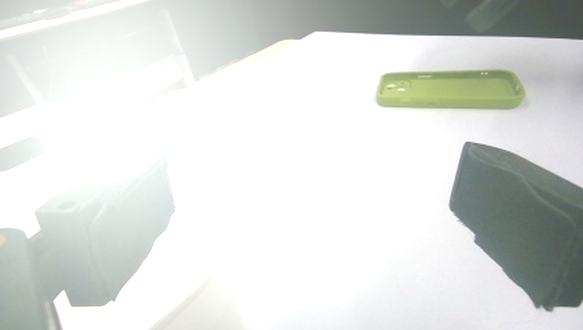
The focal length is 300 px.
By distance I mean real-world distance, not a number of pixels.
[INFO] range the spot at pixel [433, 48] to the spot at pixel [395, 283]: 17 inches
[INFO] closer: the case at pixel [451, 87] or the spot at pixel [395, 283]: the spot at pixel [395, 283]
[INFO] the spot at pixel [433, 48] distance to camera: 19 inches
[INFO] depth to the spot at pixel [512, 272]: 3 inches
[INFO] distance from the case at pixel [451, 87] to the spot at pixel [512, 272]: 14 inches
